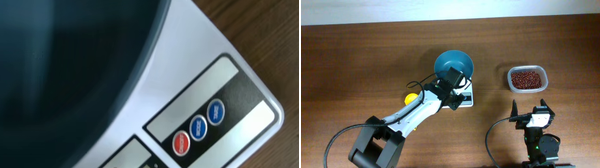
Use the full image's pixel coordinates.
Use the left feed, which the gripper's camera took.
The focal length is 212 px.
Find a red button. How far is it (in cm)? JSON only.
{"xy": [181, 143], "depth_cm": 13.2}
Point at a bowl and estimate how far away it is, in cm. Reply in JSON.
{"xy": [47, 75], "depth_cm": 11.3}
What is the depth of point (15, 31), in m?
0.113
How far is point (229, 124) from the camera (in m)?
0.132
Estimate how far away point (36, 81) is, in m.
0.113
